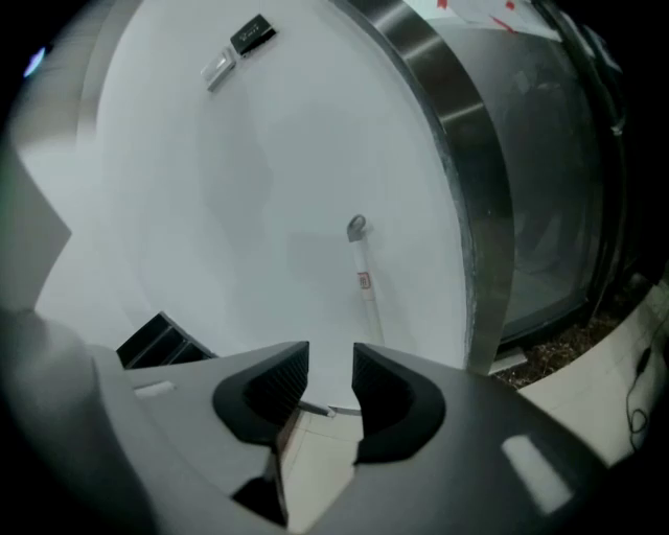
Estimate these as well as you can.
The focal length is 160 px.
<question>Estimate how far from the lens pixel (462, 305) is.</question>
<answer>27.4 centimetres</answer>
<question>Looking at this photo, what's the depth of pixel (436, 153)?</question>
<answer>17.8 centimetres</answer>
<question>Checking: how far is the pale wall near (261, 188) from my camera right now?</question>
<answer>26.9 centimetres</answer>
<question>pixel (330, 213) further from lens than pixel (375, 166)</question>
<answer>yes</answer>
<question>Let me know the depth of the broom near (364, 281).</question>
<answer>30.2 centimetres</answer>
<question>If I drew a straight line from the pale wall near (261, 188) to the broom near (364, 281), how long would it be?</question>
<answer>26.8 centimetres</answer>
